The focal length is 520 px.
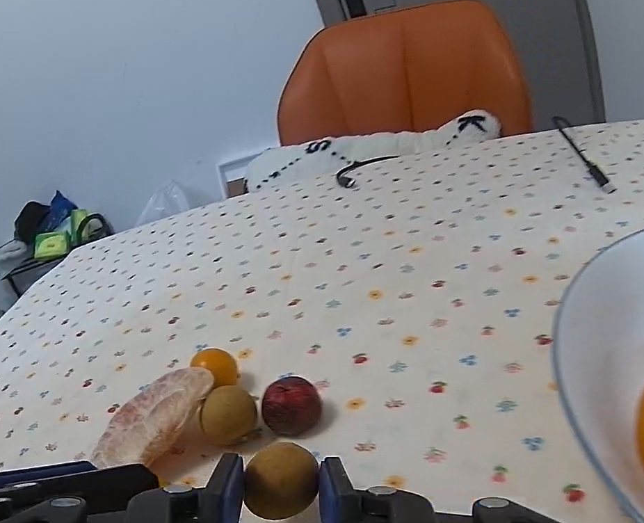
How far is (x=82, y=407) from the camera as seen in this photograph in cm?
27.6

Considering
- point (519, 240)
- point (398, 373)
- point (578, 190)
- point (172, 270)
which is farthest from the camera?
point (172, 270)

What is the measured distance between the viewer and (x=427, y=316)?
0.873 ft

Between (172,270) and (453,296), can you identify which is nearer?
(453,296)

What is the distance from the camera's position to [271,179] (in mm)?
911

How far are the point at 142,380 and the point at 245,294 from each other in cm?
9.2

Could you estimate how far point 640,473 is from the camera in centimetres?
12.8

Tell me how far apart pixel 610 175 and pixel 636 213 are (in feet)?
0.254

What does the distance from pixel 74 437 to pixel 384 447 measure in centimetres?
17.3

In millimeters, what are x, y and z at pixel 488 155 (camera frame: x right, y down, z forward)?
(158, -104, 472)

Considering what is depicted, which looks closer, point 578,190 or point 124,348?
point 124,348

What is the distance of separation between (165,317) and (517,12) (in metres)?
1.617

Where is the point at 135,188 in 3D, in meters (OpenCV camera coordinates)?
(-0.689, -0.287, 1.851)

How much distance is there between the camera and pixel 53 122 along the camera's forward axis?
1732 millimetres

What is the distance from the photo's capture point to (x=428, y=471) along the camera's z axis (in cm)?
17.6

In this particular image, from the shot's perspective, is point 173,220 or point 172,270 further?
point 173,220

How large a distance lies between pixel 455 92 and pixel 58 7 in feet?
4.854

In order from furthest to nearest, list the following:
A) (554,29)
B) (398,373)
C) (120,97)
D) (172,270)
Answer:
(120,97) → (554,29) → (172,270) → (398,373)

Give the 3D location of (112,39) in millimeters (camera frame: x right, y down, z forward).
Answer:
(-705, -801, 1599)

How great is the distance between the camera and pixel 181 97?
1.696 metres

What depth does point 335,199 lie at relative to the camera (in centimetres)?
46.7

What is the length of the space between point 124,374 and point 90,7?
5.656 feet

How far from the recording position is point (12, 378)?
0.336m
